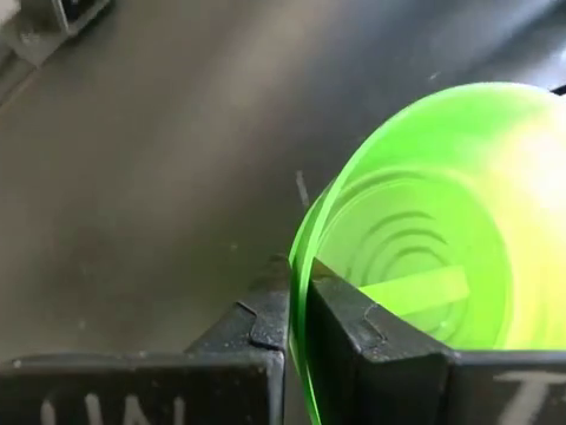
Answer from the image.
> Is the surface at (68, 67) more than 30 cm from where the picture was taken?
no
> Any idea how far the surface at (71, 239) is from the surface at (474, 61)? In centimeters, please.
It comes to 32.6 cm.
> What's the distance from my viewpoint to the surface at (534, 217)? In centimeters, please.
Close to 14.2 cm.
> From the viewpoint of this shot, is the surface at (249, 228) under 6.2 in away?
no
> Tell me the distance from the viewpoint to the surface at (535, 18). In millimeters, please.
Roughly 364 mm from the viewpoint.
